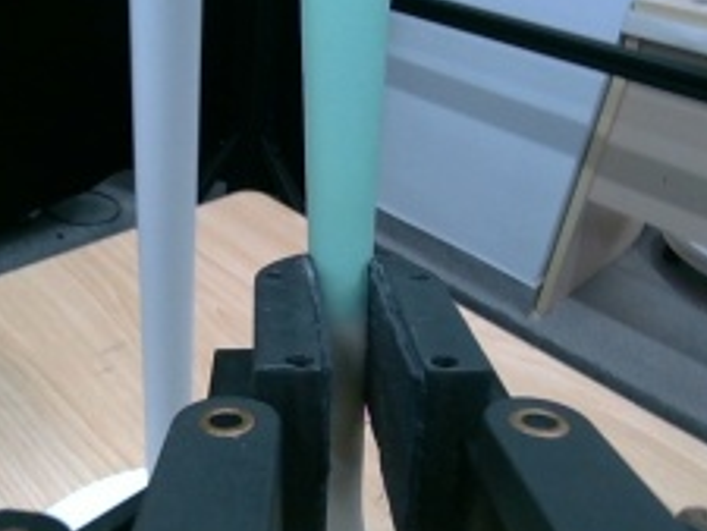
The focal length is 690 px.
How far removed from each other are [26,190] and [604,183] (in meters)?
1.357

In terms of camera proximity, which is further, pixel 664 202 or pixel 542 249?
pixel 542 249

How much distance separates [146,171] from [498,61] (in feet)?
4.830

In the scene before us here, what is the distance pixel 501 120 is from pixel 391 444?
1592 millimetres

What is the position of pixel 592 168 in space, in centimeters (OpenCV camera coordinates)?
(50.3, -20.7, 151.5)

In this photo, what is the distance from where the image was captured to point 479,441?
0.074 meters

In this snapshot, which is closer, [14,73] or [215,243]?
[215,243]

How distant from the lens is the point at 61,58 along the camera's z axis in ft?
5.093

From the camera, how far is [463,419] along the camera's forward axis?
77 mm

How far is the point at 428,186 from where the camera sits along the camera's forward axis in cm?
180.4

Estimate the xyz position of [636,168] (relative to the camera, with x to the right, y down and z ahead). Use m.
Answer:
(0.573, -0.199, 1.462)

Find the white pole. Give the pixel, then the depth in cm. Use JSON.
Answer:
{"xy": [168, 146], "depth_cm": 19.4}

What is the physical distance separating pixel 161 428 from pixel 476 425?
0.205 metres

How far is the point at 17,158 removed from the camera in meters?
1.581

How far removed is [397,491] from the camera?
0.281 feet

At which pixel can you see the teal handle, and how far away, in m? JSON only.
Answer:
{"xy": [347, 98], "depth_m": 0.086}

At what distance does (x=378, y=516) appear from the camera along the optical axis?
436 millimetres

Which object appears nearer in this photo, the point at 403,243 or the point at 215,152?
the point at 215,152

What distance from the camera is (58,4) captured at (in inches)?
58.52
